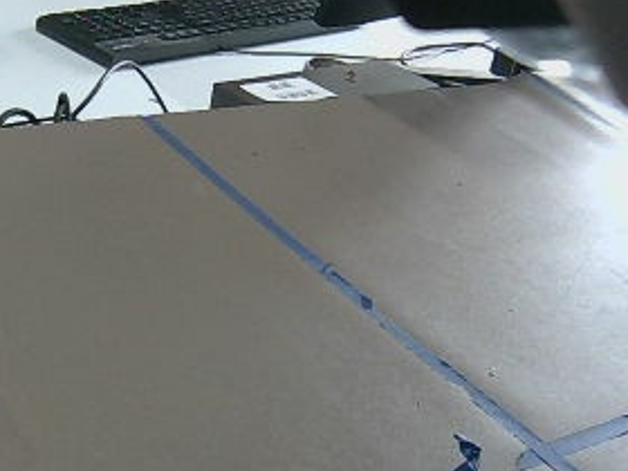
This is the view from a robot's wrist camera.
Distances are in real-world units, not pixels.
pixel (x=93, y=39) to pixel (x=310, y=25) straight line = 0.317 metres
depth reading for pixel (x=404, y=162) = 0.773 metres
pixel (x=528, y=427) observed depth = 0.507 metres
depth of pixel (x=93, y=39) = 1.148 metres
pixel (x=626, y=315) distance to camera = 0.628 metres
